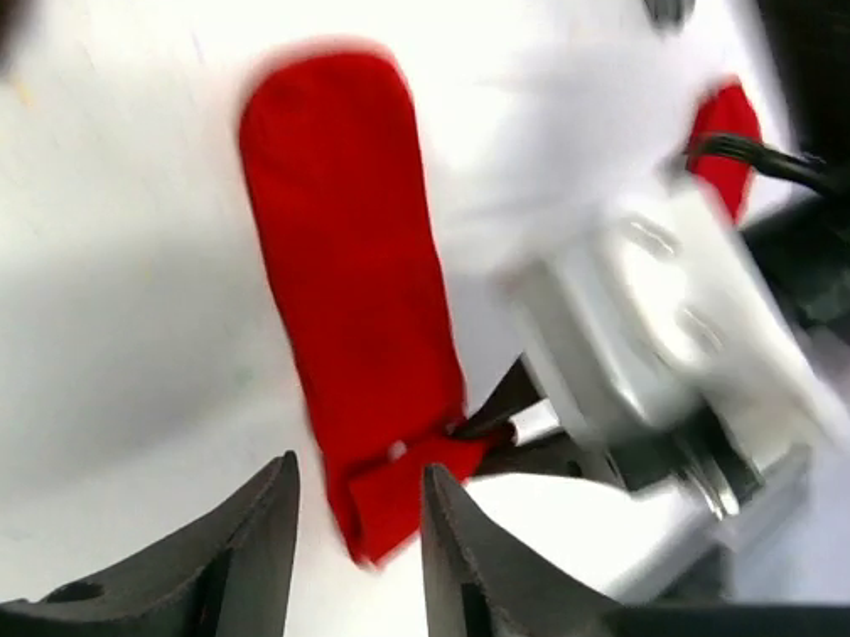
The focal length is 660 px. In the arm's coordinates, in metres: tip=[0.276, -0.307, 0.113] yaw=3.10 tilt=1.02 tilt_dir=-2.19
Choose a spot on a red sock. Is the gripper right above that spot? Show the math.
Red sock: at (326, 132)
Going straight down, the gripper lands at: (174, 427)
Offset right in the picture ~ 0.056 m
Offset up in the picture ~ 0.107 m
Picture right, in the arm's axes = (cos(yaw), sin(yaw)) = (cos(3.10), sin(3.10)) = (-0.999, 0.042)
Picture up, in the arm's axes = (-sin(yaw), cos(yaw)) = (-0.042, -0.999)
Move = offset right * picture right + offset up * picture up = 0.056 * (-0.999, 0.042) + 0.107 * (-0.042, -0.999) = (-0.060, -0.105) m
Target = tip + move = (0.276, -0.307) + (-0.060, -0.105) = (0.216, -0.412) m
Length of the move = sqrt((-0.060)**2 + (-0.105)**2) = 0.121 m
Lined up (within 0.02 m)? 0.121 >= 0.02, so no
